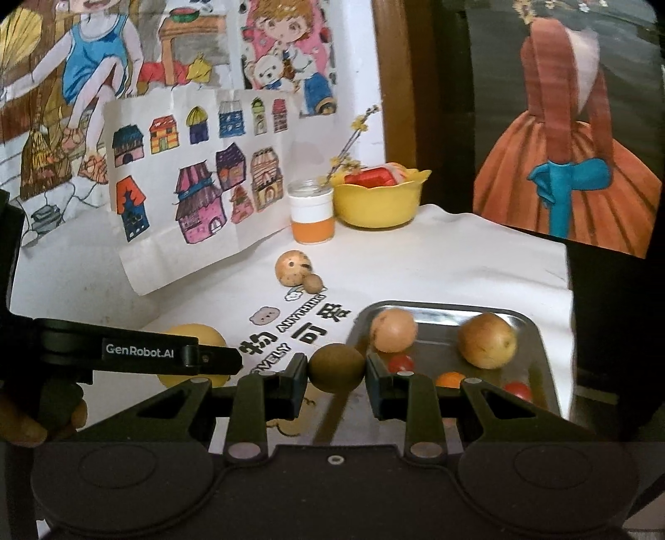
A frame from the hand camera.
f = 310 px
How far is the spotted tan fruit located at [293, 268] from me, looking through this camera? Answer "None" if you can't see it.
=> 0.42 meters
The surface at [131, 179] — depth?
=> 0.32 meters
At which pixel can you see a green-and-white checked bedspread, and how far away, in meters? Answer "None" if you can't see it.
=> None
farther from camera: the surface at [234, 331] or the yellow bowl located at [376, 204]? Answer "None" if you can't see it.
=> the yellow bowl located at [376, 204]
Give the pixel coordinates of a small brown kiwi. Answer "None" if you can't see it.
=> [337, 368]
